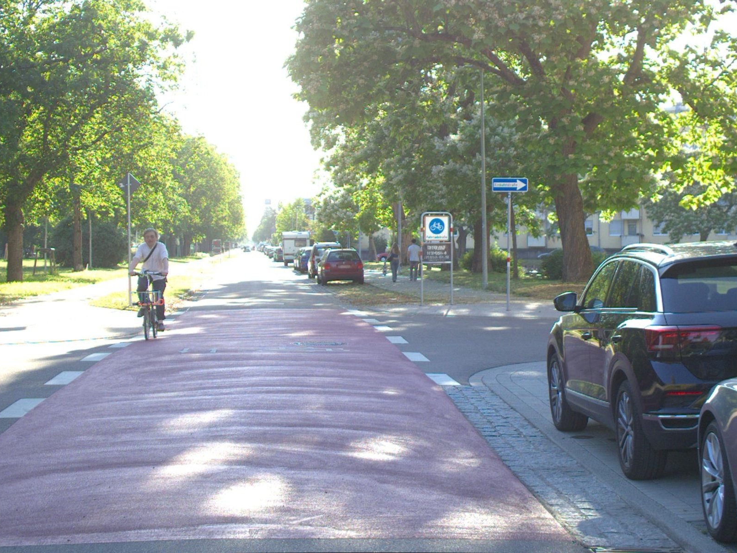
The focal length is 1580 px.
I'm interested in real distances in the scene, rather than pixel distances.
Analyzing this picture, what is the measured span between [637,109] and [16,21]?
17.0 m

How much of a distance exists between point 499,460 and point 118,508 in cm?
328

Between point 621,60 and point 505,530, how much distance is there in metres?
39.9

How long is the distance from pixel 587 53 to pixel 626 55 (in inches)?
307

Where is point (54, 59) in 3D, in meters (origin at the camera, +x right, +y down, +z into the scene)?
(-8.49, -5.83, 42.62)

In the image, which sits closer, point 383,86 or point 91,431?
point 91,431

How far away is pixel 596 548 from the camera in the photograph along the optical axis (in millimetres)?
8364

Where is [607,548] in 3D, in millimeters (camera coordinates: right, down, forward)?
(1271, 1440, 8422)

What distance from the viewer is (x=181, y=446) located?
481 inches

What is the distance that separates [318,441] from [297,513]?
3.21 metres

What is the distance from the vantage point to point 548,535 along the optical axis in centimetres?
872

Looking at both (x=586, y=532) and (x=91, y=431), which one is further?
(x=91, y=431)

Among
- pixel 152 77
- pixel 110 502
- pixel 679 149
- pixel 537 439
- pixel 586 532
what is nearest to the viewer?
pixel 586 532

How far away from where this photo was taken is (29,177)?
4928 cm

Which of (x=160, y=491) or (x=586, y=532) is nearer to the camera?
(x=586, y=532)

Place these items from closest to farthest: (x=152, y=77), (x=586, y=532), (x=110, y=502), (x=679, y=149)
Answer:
1. (x=586, y=532)
2. (x=110, y=502)
3. (x=679, y=149)
4. (x=152, y=77)

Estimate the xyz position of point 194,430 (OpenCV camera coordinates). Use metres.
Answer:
(-1.46, 1.28, 13.21)

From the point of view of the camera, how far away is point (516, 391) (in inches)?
653

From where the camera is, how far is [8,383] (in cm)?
1729

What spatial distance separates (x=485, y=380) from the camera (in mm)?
18166

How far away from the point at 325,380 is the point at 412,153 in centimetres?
4315

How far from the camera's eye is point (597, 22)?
3899 centimetres

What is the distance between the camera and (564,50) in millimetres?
45183
